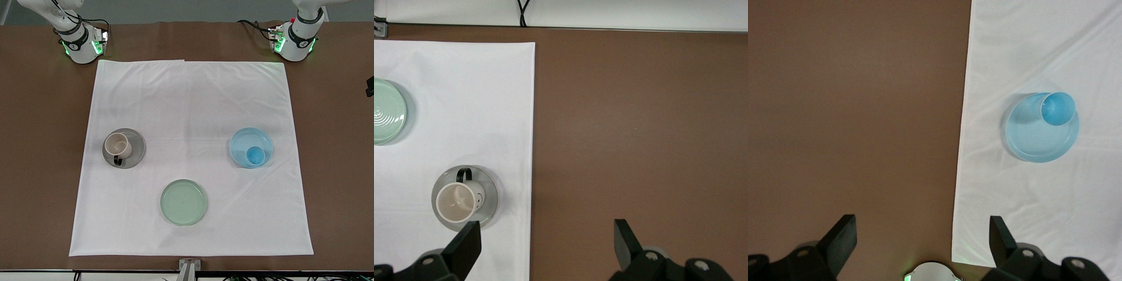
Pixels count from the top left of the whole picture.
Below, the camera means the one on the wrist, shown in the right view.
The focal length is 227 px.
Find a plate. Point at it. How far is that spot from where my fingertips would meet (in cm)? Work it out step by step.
Where the fingertips would meet: pixel (922, 228), depth ≈ 16.4 cm
Plate: pixel (1034, 141), depth ≈ 59.9 cm
Ahead = object depth - fingertip depth = 59.9 - 16.4 = 43.5 cm
Right of the fingertips ≈ 26.8 cm
Down from the fingertips ≈ -6.7 cm
Straight-line distance = √(ahead² + right² + down²) = √(43.5² + 26.8² + (-6.7)²) = 51.5 cm
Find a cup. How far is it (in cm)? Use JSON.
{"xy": [1056, 108], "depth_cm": 55.4}
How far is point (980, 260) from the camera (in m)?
0.707
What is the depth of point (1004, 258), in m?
0.115
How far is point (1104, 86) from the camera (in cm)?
55.9
